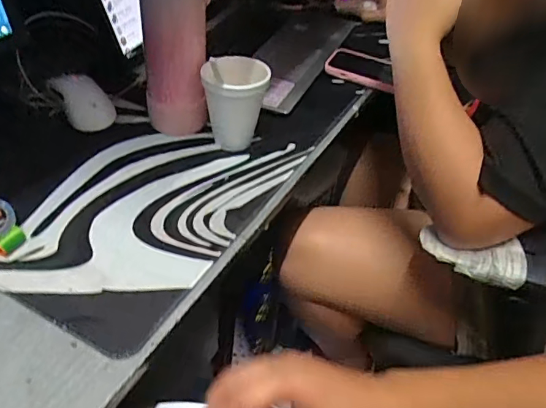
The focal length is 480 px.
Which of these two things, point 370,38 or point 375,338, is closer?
point 375,338

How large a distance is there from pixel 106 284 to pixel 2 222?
0.419ft

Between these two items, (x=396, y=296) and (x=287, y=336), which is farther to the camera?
(x=287, y=336)

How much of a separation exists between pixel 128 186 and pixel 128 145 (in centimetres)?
8.9

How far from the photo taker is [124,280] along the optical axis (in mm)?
426

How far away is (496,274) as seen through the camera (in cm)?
52.1

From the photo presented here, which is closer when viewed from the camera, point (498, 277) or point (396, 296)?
point (498, 277)

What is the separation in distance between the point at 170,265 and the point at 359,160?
0.483 meters

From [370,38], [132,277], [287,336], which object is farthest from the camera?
[287,336]

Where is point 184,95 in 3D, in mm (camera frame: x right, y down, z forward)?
(-111, -135, 605)

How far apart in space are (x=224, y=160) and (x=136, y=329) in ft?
0.735

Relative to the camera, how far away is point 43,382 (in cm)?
34.9

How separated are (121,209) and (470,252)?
0.382 metres

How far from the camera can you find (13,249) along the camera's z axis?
44.2cm

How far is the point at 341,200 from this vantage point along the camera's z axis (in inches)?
35.45

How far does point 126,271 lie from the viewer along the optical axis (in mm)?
435

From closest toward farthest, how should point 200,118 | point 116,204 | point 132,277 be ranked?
point 132,277 → point 116,204 → point 200,118

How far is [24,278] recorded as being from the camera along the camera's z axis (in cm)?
42.0

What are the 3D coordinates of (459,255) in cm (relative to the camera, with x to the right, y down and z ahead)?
(20.3, 5.7, 54.7)

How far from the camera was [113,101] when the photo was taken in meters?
0.666

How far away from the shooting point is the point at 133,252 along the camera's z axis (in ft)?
1.500

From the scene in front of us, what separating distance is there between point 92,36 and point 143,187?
11.51 inches

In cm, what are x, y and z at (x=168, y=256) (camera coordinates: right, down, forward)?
(-10.0, 5.1, 45.4)
